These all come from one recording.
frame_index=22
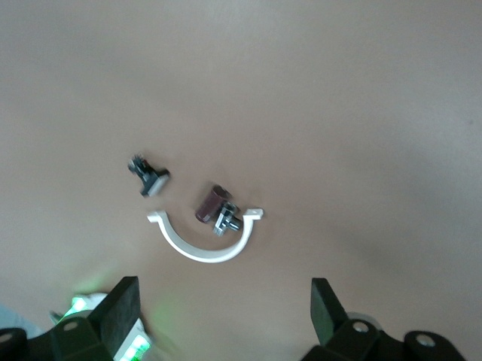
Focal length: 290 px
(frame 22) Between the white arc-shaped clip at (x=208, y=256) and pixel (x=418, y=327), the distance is 379 mm.
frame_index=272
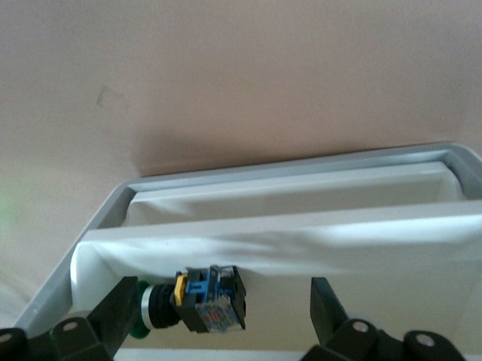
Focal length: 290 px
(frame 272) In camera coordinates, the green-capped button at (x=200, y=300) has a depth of 186 mm.
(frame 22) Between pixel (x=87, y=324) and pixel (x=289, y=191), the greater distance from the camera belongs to pixel (x=289, y=191).
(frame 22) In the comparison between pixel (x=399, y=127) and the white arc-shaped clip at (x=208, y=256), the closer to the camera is pixel (x=399, y=127).
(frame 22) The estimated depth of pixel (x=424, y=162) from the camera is 396 mm.
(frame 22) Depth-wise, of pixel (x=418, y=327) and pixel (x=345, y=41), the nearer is pixel (x=345, y=41).
